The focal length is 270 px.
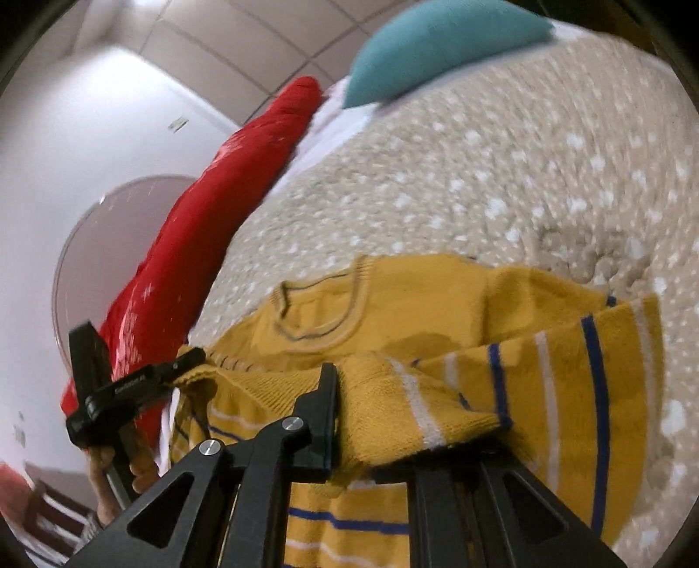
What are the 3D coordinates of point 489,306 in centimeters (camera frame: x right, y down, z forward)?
(8.3, 0.3, 13.4)

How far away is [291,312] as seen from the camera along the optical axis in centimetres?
25.3

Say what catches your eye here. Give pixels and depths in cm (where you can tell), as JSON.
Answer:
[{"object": "round mirror", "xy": [114, 245]}, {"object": "sweater", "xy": [415, 315], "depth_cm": 16.7}]

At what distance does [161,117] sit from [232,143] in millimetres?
1550

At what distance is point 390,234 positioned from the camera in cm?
21.3

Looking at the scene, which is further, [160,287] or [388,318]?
[160,287]

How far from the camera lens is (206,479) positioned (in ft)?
0.172

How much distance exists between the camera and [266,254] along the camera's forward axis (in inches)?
14.95

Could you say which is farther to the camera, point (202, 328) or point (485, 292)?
point (202, 328)

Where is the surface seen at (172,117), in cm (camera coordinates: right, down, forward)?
(-129.7, -140.0, 140.3)

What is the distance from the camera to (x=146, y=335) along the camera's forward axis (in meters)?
0.431

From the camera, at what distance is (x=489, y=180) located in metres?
0.164

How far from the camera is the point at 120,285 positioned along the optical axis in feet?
3.457

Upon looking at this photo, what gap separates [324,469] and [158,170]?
1970mm

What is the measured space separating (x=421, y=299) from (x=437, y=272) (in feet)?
0.069

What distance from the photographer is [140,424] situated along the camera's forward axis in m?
0.401

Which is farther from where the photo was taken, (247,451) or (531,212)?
(531,212)

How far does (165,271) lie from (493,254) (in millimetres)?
555
